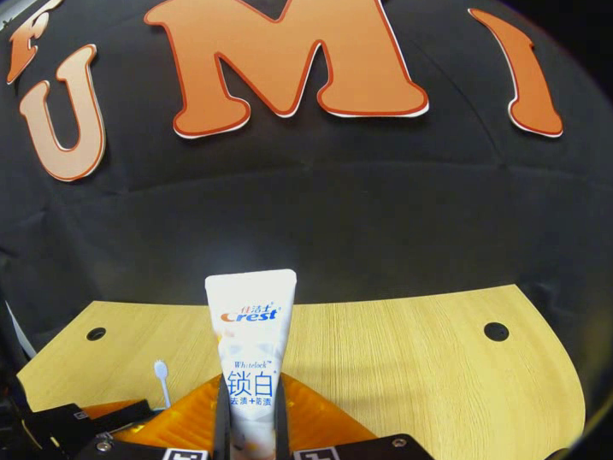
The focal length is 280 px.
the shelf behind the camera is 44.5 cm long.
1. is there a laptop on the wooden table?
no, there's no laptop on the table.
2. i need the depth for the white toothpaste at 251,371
111 millimeters
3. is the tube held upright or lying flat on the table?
it's being held upright.
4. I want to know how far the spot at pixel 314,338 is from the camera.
415 millimeters
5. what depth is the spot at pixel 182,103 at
306 millimeters
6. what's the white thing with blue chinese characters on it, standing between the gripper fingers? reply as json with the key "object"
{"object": "toothpaste tube"}
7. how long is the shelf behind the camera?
44.5 cm
